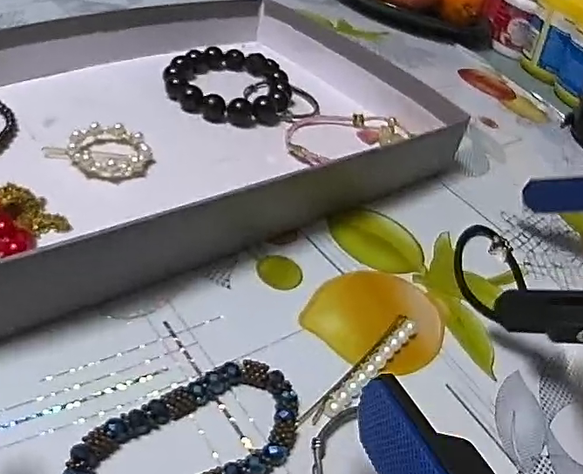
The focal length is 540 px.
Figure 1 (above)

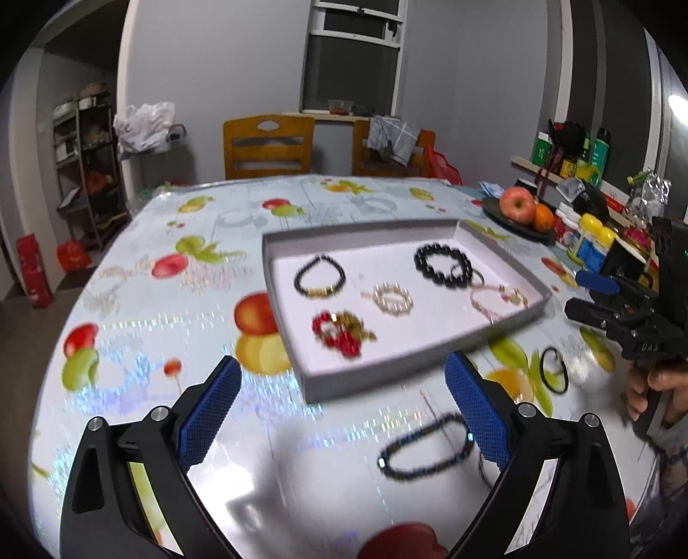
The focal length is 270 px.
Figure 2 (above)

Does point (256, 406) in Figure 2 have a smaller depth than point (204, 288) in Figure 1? yes
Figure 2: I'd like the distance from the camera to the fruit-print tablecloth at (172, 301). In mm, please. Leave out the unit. 231
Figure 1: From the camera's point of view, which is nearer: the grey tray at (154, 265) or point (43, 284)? point (43, 284)
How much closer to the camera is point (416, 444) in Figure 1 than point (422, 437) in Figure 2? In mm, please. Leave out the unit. 57
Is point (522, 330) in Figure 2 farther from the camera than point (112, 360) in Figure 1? yes
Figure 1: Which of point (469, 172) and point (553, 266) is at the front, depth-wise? point (553, 266)
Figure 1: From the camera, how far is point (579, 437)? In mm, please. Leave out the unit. 185
